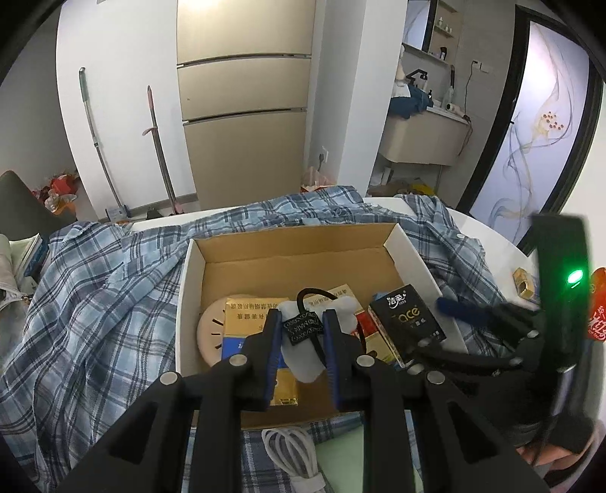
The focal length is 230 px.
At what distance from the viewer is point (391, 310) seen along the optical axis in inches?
7.26

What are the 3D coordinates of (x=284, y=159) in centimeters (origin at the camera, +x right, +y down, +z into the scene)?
(-8.6, -44.2, 100.5)

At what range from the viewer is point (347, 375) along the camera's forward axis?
7.3 centimetres

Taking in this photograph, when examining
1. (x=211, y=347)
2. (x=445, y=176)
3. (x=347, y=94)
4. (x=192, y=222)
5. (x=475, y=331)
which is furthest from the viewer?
(x=445, y=176)

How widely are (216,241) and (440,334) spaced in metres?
0.235

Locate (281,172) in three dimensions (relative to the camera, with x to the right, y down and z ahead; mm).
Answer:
(-101, -395, 1054)

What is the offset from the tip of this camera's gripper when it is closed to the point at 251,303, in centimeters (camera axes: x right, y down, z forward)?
(-4.1, 0.3, 5.0)

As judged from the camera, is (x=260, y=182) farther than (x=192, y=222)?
Yes

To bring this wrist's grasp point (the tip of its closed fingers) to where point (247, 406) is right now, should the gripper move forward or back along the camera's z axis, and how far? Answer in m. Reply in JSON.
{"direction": "back", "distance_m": 0.067}

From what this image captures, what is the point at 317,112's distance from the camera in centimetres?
128.9

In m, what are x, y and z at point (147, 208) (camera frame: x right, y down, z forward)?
(-1.134, -0.345, 1.395)

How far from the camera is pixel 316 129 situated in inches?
54.06

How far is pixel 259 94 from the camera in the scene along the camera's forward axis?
2.445 feet

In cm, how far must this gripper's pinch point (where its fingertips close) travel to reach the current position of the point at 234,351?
6.5

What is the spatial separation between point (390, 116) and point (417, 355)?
54.21 inches

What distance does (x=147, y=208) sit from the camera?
1.398 meters

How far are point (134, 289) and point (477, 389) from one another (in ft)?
0.971

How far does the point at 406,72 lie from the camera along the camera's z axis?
117.1cm

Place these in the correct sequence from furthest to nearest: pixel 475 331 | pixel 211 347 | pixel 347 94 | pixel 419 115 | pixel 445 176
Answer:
1. pixel 445 176
2. pixel 419 115
3. pixel 347 94
4. pixel 475 331
5. pixel 211 347

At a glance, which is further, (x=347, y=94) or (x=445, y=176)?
(x=445, y=176)

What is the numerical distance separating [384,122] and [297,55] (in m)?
0.634

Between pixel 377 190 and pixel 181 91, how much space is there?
159.3cm

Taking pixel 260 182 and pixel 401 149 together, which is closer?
pixel 260 182

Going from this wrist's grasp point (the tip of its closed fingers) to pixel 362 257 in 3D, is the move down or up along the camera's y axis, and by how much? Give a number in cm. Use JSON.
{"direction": "up", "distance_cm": 3.3}

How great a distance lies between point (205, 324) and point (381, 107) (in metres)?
1.269

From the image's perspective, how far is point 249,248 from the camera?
0.821ft

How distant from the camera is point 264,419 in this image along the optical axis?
15.1 cm
